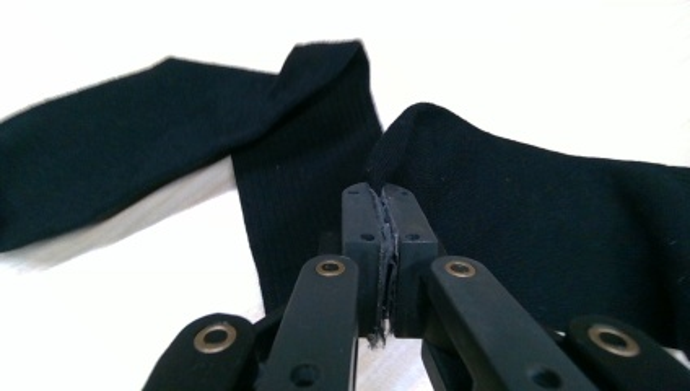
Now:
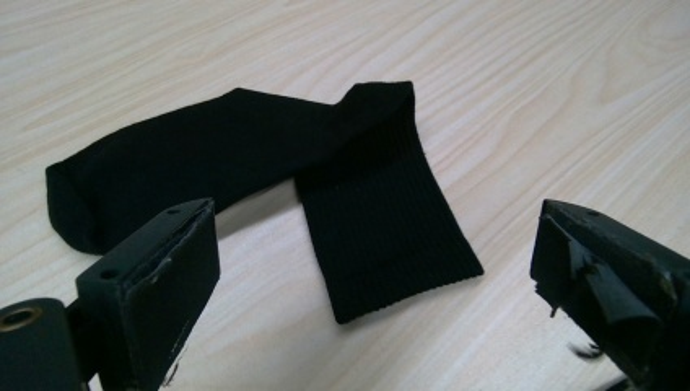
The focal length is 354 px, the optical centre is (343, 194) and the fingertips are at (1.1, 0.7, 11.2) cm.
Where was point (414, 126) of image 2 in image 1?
[369, 94]
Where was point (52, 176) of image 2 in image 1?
out of view
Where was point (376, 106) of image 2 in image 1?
[317, 70]
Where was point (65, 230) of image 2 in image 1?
out of view
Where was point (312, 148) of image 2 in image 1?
[248, 122]
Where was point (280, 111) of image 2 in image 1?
[216, 82]
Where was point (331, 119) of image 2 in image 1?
[271, 89]
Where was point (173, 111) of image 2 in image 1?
[95, 87]
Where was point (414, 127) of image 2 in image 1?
[369, 96]
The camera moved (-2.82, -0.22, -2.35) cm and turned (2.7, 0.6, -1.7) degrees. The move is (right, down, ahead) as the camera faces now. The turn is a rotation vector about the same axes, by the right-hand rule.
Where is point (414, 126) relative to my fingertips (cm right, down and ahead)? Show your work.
Same point in image 1: (369, 94)
Lens distortion: small
Corrected for the turn = (369, 94) rotated by (-2.7, -0.6, 1.7) degrees = (368, 113)
Shift in x = 368 - 414 = -46 px
Pixels from centre = 368 - 343 = 25 px
Depth = (focal length · move right - pixels from centre · move ahead) / shift = (354 · (-2.82) - 25 · (-2.35)) / (-46) = (-998.28 - (-58.75)) / (-46) = -939.53 / (-46) = 20.4 cm
Right of the camera = (x - centre x) · depth / focal length = (414 - 343) · 20.4 / 354 = 4.1 cm
Down from the camera = (y - centre y) · depth / focal length = (126 - 194) · 20.4 / 354 = -3.9 cm
Offset = (right, down, depth) - fingertips = (4.1, -3.9, 20.4) - (1.1, 0.7, 11.2) = (3.0, -4.6, 9.2) cm
If I closed now, would that point be between the fingertips? no
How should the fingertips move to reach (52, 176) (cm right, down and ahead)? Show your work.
Same point in image 1: out of view, so can't triangulate
Depth by eye ≈ 17.6 cm
Right of the camera = (x - centre x) · depth / focal length = (52 - 343) · 17.6 / 354 = -14.5 cm
Down from the camera = (y - centre y) · depth / focal length = (176 - 194) · 17.6 / 354 = -0.9 cm
Offset = (right, down, depth) - fingertips = (-14.5, -0.9, 17.6) - (1.1, 0.7, 11.2) = (-15.6, -1.6, 6.4) cm
If I closed now, would that point be between the fingertips? no
